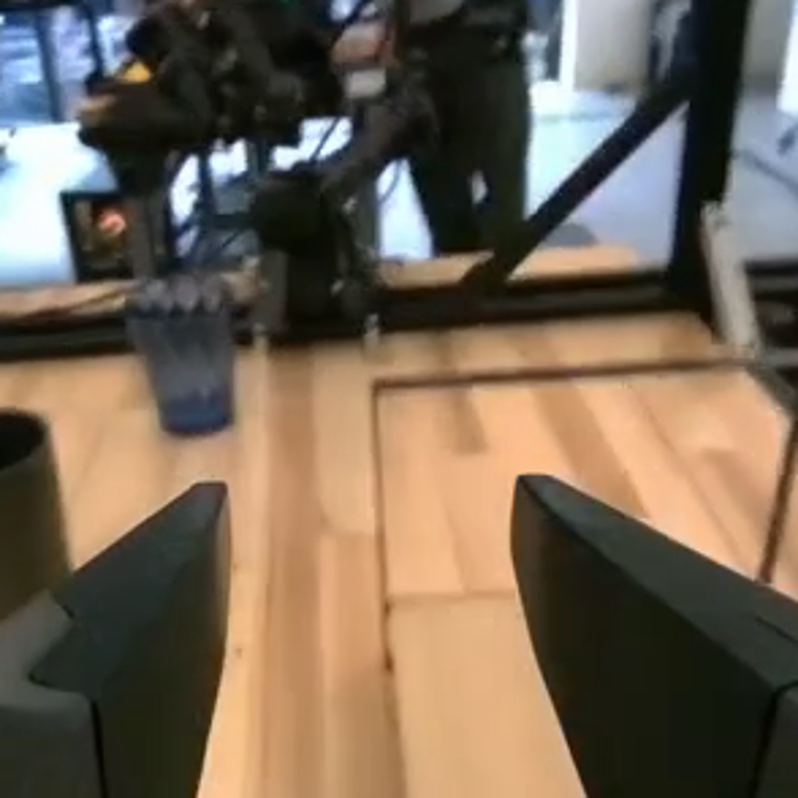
A robot computes the horizontal offset from the faceted blue translucent plastic cup near 177,305 to the black cup near 9,557 in image pixels, with x increasing rightward. Is that offset negative or positive?
Options: negative | positive

negative

Should I tell a person facing the camera to turn to their right from the faceted blue translucent plastic cup near 177,305 to find the black cup near 9,557?
Options: no | yes

yes

With depth measured from the camera, does `depth(the black cup near 9,557) < depth(the faceted blue translucent plastic cup near 177,305)` hold?
Options: yes | no

yes

